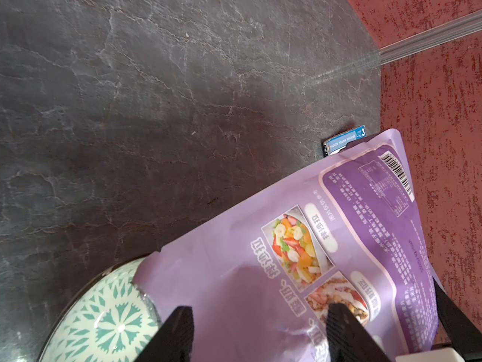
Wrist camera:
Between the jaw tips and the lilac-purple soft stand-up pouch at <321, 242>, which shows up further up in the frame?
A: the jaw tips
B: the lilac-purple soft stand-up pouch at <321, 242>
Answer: B
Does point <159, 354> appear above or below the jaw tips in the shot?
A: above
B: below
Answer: B
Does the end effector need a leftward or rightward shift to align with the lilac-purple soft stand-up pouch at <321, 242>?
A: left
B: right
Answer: B
